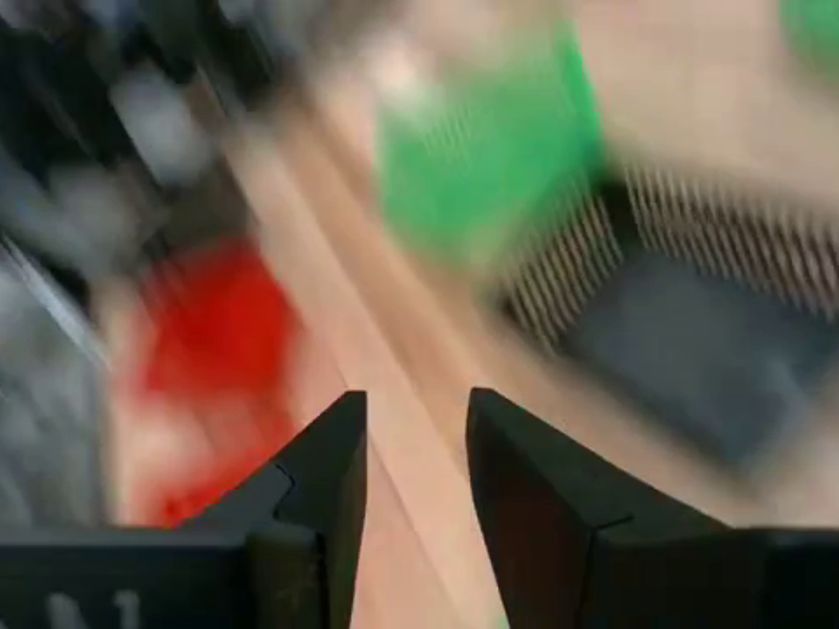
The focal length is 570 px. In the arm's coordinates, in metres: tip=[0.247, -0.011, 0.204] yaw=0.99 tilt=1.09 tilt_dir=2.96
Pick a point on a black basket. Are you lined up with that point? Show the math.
Black basket: at (694, 287)
Going straight down, the gripper lands at: (668, 572)
Error right in the image ≈ 0.051 m
Error up in the image ≈ 0.130 m
Image right, in the arm's axes = (cos(yaw), sin(yaw)) = (cos(0.99), sin(0.99)) = (0.549, 0.836)
Image up, in the arm's axes = (-sin(yaw), cos(yaw)) = (-0.836, 0.549)
Move = error right × image right + error up × image up = 0.051 × (0.549, 0.836) + 0.130 × (-0.836, 0.549) = (-0.081, 0.114) m
Goal = tip + move = (0.247, -0.011) + (-0.081, 0.114) = (0.166, 0.103) m
Distance to move = √((-0.081)² + 0.114²) = 0.140 m
Lined up (within 0.02 m)? 0.140 ≥ 0.02, so no
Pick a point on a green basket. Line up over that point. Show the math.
Green basket: at (485, 149)
Going straight down, the gripper lands at: (668, 572)
Error right in the image ≈ -0.031 m
Error up in the image ≈ 0.256 m
Image right, in the arm's axes = (cos(yaw), sin(yaw)) = (cos(0.99), sin(0.99)) = (0.549, 0.836)
Image up, in the arm's axes = (-sin(yaw), cos(yaw)) = (-0.836, 0.549)
Move = error right × image right + error up × image up = -0.031 × (0.549, 0.836) + 0.256 × (-0.836, 0.549) = (-0.231, 0.115) m
Goal = tip + move = (0.247, -0.011) + (-0.231, 0.115) = (0.016, 0.104) m
Distance to move = √((-0.231)² + 0.115²) = 0.258 m
Lined up before the move (within 0.02 m)? 0.258 ≥ 0.02, so no
